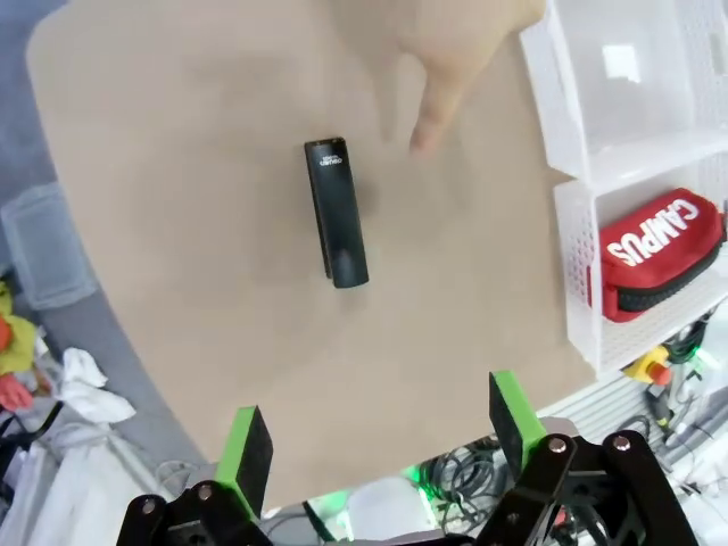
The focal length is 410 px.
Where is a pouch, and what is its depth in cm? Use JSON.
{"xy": [664, 250], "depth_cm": 36.5}
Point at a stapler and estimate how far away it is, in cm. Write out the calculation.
Pixel: (336, 212)
Edge pixels: (324, 139), (349, 287)
Size in pixels = √((349 - 324)² + (287 - 139)²) = 150 px
Physical size ≈ 11.3 cm
Distance from the camera = focal length · physical size / size in pixels = 410 · 11.3 / 150 = 30.9 cm
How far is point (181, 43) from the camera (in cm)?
26.9
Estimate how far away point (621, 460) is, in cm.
8.2
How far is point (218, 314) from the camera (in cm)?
35.8
